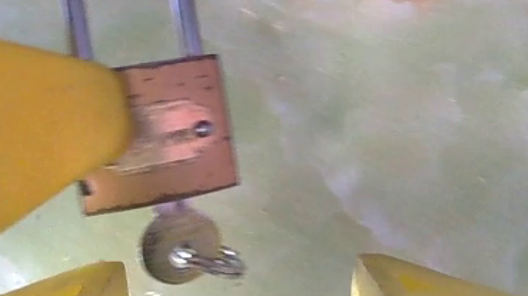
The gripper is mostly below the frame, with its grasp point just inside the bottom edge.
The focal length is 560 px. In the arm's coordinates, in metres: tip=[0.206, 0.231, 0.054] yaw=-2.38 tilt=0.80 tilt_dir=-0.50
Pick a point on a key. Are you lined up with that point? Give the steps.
Key: at (179, 248)
Where the gripper would land, going straight down: (294, 273)
Error right in the picture ≈ -0.014 m
Error up in the picture ≈ 0.007 m
Picture right, in the arm's axes = (cos(yaw), sin(yaw)) = (cos(-2.38), sin(-2.38)) = (-0.724, -0.690)
Picture up, in the arm's axes = (-sin(yaw), cos(yaw)) = (0.690, -0.724)
Move = error right × picture right + error up × picture up = -0.014 × (-0.724, -0.690) + 0.007 × (0.690, -0.724) = (0.015, 0.005) m
Goal = tip + move = (0.206, 0.231) + (0.015, 0.005) = (0.221, 0.236) m
Length of the move = √(0.015² + 0.005²) = 0.016 m
Lined up (within 0.02 m)? 0.016 < 0.02, so yes
